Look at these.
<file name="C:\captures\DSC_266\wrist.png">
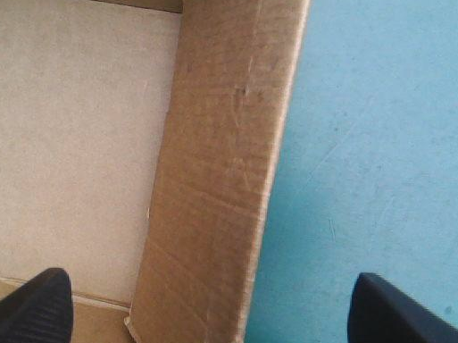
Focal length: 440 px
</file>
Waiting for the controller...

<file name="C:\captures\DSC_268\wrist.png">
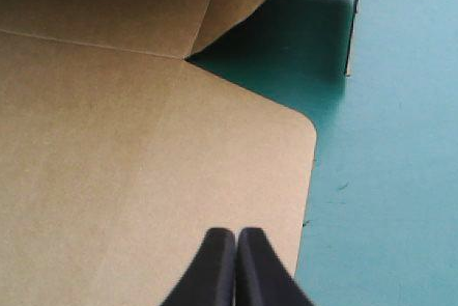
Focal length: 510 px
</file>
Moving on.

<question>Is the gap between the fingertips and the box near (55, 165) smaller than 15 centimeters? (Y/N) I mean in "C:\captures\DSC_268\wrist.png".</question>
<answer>N.</answer>
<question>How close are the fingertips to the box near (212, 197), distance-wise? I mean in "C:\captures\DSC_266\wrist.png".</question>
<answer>6.0 centimeters.</answer>
